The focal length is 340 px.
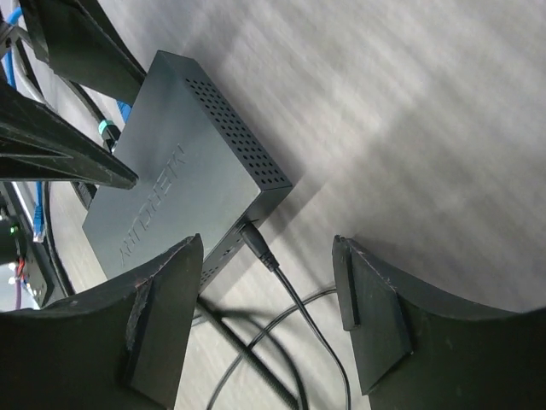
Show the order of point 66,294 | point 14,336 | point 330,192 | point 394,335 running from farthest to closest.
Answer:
point 66,294, point 330,192, point 394,335, point 14,336

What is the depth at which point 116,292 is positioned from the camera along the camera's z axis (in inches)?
3.25

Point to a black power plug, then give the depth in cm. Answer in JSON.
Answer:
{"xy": [258, 243], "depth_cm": 16.2}

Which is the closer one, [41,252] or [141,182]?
[141,182]

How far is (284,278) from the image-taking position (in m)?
0.167

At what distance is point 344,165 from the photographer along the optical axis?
14.5 centimetres

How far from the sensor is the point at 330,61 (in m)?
0.141

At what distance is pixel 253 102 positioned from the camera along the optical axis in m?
0.171

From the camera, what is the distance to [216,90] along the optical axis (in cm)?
18.1

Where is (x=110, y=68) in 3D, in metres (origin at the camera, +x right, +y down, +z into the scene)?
(-0.092, -0.076, 0.186)

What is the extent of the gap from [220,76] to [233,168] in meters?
0.062

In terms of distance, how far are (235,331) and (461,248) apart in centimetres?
14.5

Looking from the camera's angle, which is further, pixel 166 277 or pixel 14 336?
pixel 166 277

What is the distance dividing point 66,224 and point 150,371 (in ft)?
1.125

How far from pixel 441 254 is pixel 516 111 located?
5.4 cm

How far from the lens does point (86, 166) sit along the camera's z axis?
168 mm

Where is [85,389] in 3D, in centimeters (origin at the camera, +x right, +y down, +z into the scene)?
(-3.7, 3.6, 6.5)

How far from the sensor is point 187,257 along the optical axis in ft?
0.410
